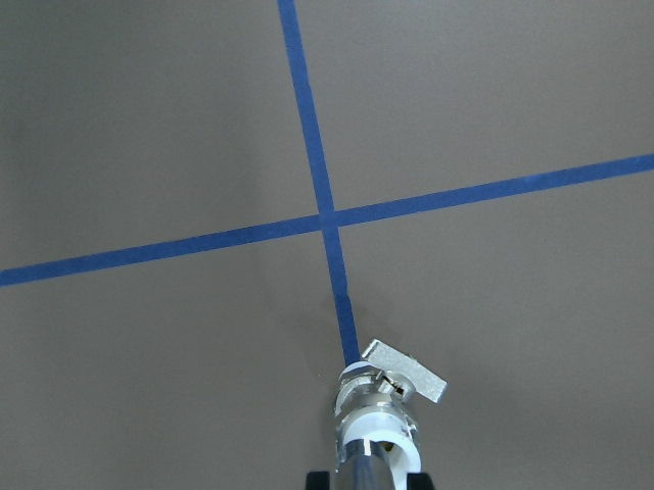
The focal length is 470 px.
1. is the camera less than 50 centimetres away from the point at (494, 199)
Yes
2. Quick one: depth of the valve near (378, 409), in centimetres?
It's about 22 centimetres away.
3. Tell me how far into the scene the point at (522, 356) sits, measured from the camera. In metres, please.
It's 0.30 metres away.
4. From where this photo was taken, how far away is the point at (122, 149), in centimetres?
Maybe 29 centimetres.
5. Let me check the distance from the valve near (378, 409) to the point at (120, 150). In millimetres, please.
215 millimetres
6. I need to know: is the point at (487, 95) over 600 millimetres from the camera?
No
